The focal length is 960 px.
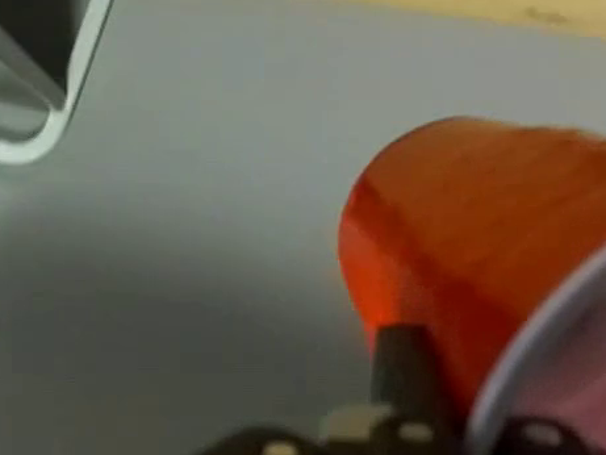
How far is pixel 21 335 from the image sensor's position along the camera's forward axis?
39.90 inches

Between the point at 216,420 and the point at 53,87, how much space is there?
412 mm

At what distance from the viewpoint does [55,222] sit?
1.04m

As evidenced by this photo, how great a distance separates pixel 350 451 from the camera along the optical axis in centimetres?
12.9

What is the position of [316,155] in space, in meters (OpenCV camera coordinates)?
(0.012, -0.071, 0.973)

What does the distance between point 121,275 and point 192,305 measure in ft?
0.29

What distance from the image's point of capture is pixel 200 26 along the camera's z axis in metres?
1.05

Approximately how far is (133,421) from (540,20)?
0.56m

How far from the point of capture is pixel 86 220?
40.53 inches

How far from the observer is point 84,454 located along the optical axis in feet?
3.13

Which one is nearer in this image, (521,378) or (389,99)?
(521,378)

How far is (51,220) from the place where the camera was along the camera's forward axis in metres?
1.04

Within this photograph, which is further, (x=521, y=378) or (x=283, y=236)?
(x=283, y=236)

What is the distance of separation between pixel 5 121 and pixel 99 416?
36.2cm

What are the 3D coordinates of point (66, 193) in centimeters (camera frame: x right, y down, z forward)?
(-26.0, -3.7, 104.5)

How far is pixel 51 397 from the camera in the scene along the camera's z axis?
98.3cm

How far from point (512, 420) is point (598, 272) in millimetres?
23

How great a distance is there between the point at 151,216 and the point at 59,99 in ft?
0.60

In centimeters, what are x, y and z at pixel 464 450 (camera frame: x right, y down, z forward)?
(2.2, 3.0, 13.1)

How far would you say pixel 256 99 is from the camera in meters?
1.01
